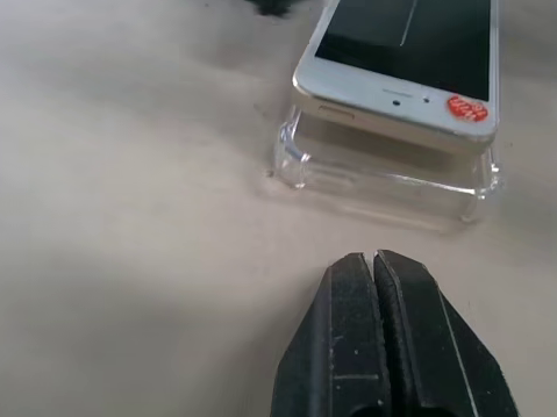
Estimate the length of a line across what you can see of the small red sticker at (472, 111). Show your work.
Actual span ≈ 1.0 cm
Opposite edges: (448, 104), (487, 116)
Apparent span = √((487 − 448)² + (116 − 104)²) = 41 px
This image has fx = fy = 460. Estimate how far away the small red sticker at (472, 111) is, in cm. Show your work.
Depth = focal length × actual span ÷ apparent span = 460 × 1.0 ÷ 41 = 11.2 cm
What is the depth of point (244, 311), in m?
0.095
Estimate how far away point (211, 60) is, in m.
0.135
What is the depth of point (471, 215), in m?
0.118
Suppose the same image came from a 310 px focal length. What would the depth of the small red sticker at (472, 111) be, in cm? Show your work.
Depth = focal length × actual span ÷ apparent span = 310 × 1.0 ÷ 41 = 7.6 cm
